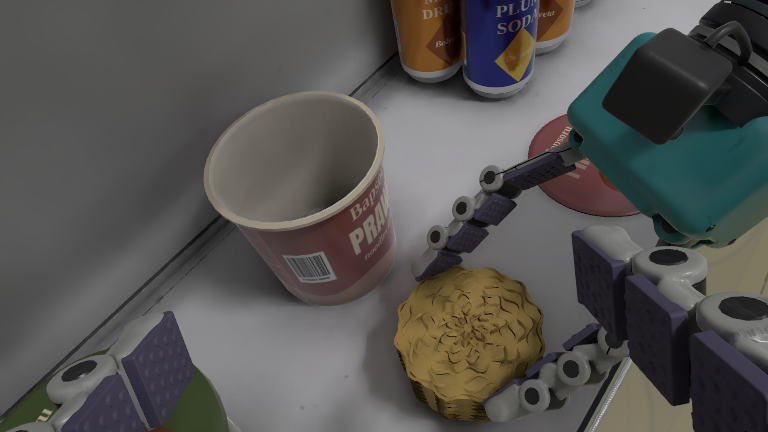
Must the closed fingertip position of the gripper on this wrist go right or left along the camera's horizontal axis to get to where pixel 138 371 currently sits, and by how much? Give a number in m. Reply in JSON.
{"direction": "left", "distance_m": 0.059}

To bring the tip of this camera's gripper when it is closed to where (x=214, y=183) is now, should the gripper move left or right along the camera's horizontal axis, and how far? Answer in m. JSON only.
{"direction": "left", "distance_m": 0.100}

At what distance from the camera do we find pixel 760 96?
0.586ft

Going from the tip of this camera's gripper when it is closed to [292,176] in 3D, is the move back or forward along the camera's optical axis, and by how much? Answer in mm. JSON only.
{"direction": "forward", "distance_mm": 234}

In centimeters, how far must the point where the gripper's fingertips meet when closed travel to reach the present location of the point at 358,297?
21.6

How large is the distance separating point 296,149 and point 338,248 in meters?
0.099

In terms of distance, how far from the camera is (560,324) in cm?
32.7

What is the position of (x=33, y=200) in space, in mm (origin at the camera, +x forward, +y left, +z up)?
(294, 206, 9)

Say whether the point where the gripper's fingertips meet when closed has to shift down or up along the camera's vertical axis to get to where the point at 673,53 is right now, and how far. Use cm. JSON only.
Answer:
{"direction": "up", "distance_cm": 7.3}

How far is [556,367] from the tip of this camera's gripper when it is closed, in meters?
0.124

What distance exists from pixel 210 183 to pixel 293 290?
0.101 meters

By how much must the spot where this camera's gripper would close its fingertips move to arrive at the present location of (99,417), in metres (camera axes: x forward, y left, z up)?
(-0.039, 0.059, -0.018)

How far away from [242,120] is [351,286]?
0.132 meters

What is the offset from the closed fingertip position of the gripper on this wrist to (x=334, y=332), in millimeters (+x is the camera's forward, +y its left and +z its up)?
(203, 32, -55)

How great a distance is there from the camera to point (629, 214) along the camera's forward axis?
365 millimetres

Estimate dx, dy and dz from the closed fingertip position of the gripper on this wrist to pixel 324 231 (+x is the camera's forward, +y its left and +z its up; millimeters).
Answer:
(138, 31, 17)

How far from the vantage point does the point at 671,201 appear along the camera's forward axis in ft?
0.641

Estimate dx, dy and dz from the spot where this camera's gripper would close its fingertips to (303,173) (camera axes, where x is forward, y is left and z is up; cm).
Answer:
(23.7, 5.9, 5.9)

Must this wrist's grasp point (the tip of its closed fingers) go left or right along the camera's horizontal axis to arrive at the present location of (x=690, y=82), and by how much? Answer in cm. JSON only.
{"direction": "right", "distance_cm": 8.8}

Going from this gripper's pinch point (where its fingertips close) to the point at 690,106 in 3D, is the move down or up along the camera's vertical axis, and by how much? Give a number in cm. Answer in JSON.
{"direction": "up", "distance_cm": 5.7}
